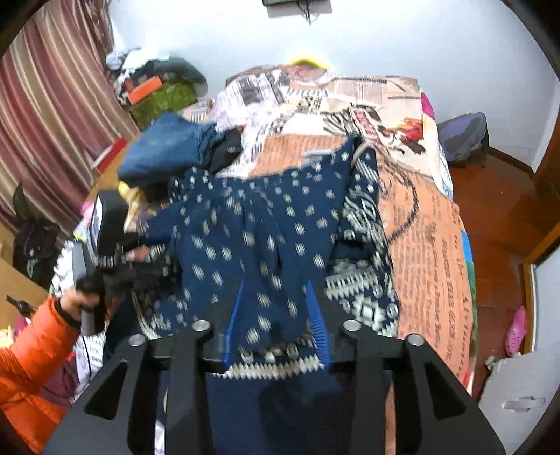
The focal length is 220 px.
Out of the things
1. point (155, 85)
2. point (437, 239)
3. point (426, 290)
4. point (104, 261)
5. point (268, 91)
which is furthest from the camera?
point (155, 85)

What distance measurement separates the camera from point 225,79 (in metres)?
1.39

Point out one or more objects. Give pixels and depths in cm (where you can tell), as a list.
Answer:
- pink shoe (518, 331)
- newspaper-print cover (420, 245): 24.2 cm
- striped curtain (53, 105)

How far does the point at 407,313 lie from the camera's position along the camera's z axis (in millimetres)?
192

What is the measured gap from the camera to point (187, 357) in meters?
0.06

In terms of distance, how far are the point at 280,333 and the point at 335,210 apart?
0.472ft

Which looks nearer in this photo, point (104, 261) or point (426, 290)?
point (104, 261)

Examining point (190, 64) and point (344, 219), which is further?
point (190, 64)

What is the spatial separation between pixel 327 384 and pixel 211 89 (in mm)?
1989

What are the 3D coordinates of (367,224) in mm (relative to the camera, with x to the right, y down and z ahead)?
(108, -8, 228)

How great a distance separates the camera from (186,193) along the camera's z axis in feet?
1.17

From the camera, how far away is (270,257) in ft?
0.72

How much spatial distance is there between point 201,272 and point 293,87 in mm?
705

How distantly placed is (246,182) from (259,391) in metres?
0.29

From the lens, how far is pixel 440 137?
3.093 ft

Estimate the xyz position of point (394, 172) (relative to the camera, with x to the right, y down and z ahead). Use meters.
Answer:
(0.201, -0.097, 0.306)

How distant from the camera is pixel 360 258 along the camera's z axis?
0.23 m

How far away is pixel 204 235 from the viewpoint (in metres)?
0.24
